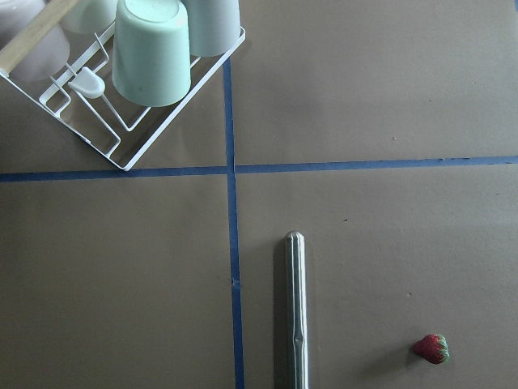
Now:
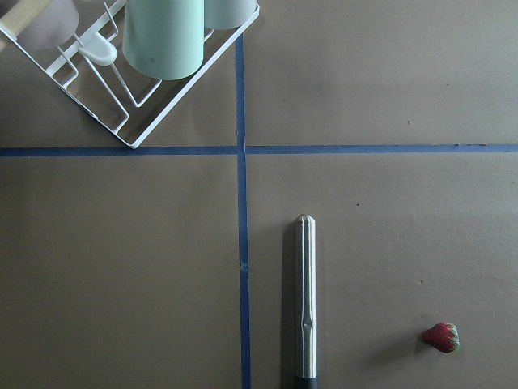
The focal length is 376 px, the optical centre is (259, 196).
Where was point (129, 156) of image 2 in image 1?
[122, 179]
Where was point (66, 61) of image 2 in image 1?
[59, 89]
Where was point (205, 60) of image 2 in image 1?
[192, 85]
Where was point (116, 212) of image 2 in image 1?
[110, 234]
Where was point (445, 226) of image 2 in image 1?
[432, 239]
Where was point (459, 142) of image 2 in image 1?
[443, 156]
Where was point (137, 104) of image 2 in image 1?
[129, 128]
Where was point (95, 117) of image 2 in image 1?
[88, 141]
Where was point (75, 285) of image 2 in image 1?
[71, 306]
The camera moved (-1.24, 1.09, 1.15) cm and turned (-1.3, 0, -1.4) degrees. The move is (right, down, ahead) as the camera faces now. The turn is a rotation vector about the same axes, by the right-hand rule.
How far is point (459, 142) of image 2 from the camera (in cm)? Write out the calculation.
Match in image 1: (443, 156)
Lens distortion: small
Without the rotation = (443, 156) rotated by (1.3, 0, 1.4) degrees = (444, 152)
Parallax in x = 444 - 459 = -15 px
Pixels from centre = 444 - 259 = 185 px
Depth = (focal length × move right - pixels from centre × move ahead) / parallax = (376 × (-1.24) - 185 × 1.15) / (-15) = (-466.24 - 212.75) / (-15) = -678.99 / (-15) = 45.3 cm
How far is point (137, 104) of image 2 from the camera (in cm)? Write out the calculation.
Match in image 1: (129, 128)
Lens distortion: small
Without the rotation = (129, 128) rotated by (1.3, 0, 1.4) degrees = (130, 116)
Parallax in y = 116 - 104 = 12 px
Pixels from centre = 116 - 196 = -80 px
Depth = (focal length × move down - pixels from centre × move ahead) / parallax = (376 × 1.09 - (-80) × 1.15) / 12 = (409.84 - (-92)) / 12 = 501.84 / 12 = 41.8 cm
